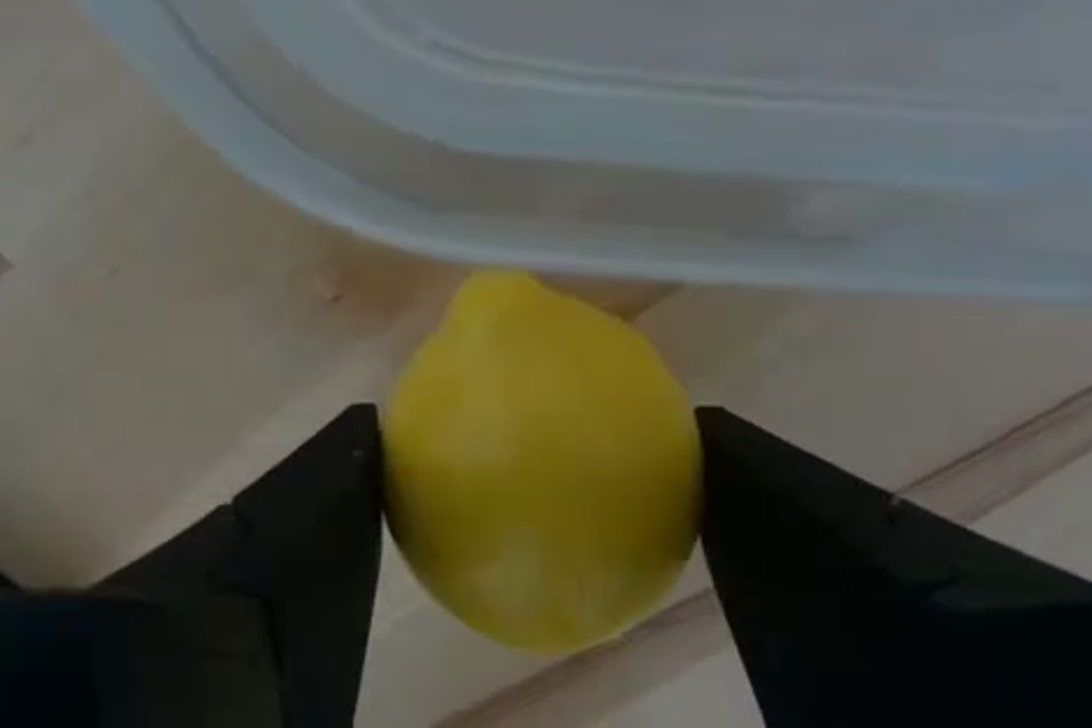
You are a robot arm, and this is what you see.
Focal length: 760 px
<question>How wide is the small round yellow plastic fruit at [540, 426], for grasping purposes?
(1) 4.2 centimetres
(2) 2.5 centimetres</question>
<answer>1</answer>
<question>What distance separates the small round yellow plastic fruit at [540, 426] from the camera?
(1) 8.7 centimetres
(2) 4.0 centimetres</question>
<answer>1</answer>
